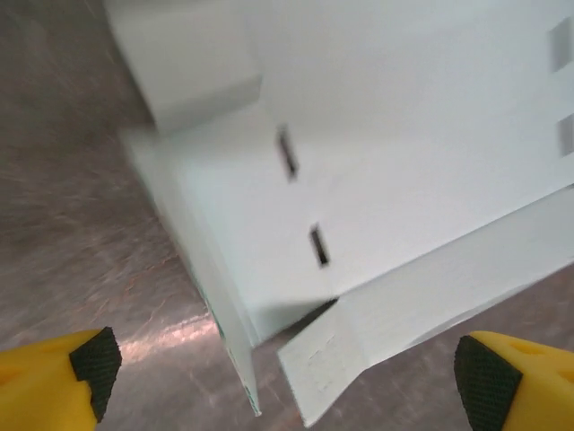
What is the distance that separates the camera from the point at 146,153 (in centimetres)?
12.8

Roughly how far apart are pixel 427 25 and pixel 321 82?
58mm

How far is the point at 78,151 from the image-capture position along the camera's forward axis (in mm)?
119

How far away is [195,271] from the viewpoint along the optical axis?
14.6cm

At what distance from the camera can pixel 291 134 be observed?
0.495 ft

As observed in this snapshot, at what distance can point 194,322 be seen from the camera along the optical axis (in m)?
0.151

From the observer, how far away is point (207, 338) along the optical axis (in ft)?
0.509

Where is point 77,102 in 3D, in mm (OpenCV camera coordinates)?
(-68, -38, 116)

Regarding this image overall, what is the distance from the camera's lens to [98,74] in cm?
11.7

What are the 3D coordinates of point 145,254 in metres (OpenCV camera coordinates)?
(-0.053, 0.015, 0.136)

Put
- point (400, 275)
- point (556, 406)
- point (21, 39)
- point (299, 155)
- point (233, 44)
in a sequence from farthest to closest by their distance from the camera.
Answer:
1. point (400, 275)
2. point (299, 155)
3. point (233, 44)
4. point (21, 39)
5. point (556, 406)

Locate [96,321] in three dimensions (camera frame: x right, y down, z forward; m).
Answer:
(-0.071, 0.040, 0.134)

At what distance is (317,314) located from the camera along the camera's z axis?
17.7cm

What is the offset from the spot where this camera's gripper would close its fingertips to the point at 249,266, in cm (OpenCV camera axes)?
(-1.6, -1.3, 6.3)

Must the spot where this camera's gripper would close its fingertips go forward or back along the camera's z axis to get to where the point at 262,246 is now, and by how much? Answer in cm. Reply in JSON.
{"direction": "forward", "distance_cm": 6.3}

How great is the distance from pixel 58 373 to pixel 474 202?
0.191 metres

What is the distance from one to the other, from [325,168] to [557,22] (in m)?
0.143

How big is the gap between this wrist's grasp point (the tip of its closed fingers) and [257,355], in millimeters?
82

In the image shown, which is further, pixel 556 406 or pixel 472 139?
pixel 472 139

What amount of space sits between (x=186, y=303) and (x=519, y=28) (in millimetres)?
200

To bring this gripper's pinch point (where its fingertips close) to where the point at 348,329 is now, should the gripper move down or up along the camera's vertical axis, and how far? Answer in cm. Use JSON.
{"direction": "down", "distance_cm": 2.0}

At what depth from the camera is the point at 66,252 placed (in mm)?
124

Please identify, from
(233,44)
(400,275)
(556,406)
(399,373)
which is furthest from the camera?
(399,373)

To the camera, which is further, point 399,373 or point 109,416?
point 399,373

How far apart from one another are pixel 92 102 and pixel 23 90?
19 mm

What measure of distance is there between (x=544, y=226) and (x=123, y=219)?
21.3 cm
